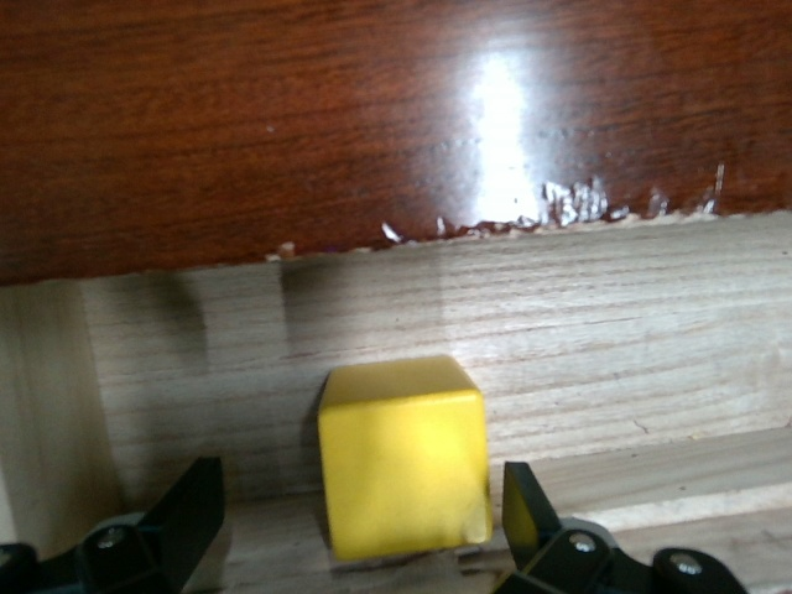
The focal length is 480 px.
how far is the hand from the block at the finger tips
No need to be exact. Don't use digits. Thirty-three millimetres.
